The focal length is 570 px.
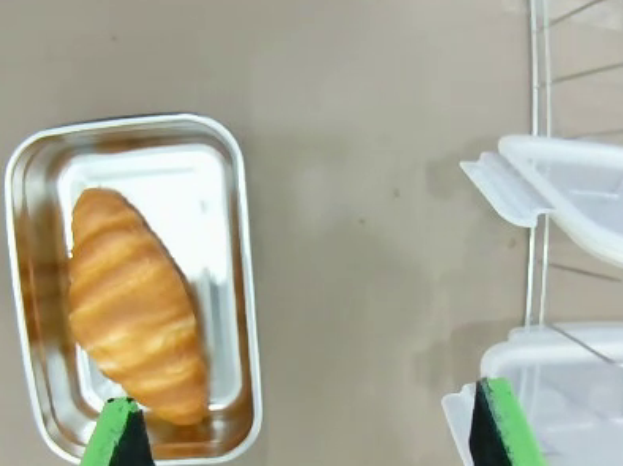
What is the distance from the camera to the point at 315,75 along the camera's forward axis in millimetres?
333

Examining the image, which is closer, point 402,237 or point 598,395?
point 598,395

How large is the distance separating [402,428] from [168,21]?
0.294 metres

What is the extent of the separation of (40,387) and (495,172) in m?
0.260

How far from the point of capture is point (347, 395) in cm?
34.9

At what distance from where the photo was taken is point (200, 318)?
33.7cm

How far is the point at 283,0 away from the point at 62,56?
139 millimetres

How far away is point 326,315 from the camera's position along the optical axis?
0.344 meters

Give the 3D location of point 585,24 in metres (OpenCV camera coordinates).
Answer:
(0.185, -0.143, 0.342)

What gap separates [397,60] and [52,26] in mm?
214

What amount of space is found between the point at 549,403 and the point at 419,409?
0.309 ft

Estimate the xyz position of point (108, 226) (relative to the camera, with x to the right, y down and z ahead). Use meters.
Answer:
(-0.111, -0.004, 0.302)

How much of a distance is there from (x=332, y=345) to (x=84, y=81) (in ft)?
0.727

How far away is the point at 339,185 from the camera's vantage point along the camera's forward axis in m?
0.339

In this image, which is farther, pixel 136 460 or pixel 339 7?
pixel 339 7

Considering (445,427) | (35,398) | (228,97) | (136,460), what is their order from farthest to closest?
(445,427), (228,97), (35,398), (136,460)

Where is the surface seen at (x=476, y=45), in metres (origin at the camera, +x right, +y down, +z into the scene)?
(0.103, -0.118, 0.338)

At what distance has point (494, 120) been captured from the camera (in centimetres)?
34.2

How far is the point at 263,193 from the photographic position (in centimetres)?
33.6

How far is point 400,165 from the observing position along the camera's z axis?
0.341 metres

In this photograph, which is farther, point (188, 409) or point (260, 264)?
point (260, 264)

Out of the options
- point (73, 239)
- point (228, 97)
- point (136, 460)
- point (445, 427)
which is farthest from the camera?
point (445, 427)

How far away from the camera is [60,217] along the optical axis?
0.322 metres
